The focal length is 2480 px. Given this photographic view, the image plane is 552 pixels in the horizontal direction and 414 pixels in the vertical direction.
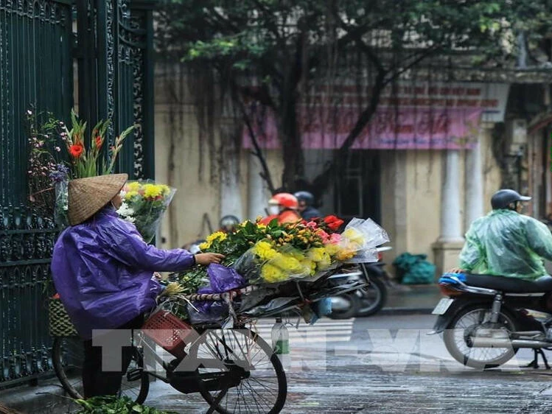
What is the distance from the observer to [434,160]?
46.0m

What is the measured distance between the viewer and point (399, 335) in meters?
27.9

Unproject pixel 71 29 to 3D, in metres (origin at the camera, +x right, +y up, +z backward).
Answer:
(-1.42, 1.23, -17.18)

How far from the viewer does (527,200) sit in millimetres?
21771

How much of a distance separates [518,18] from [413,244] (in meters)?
8.64

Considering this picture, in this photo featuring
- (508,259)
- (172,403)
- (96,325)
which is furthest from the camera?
(508,259)

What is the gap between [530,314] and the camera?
845 inches

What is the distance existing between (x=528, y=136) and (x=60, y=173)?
37187 mm

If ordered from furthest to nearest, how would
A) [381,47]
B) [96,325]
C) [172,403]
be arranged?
[381,47] > [172,403] > [96,325]

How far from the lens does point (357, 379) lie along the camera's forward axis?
19.8m

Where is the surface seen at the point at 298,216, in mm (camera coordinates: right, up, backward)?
(266, -111, -29827)

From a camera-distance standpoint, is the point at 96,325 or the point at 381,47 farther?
the point at 381,47

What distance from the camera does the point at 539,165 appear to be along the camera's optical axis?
178 feet

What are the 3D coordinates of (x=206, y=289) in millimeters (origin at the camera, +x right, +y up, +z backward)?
(-413, -495, -14787)

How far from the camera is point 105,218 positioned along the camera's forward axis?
14.3 metres

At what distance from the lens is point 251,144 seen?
41.8m

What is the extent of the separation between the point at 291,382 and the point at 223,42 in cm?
1731

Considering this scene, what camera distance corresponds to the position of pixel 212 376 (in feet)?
49.5

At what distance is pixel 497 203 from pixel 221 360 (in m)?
6.92

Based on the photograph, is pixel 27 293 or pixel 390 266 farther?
pixel 390 266

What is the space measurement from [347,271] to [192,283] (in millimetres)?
961

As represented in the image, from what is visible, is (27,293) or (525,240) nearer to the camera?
(27,293)

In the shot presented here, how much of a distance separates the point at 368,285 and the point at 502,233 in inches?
249
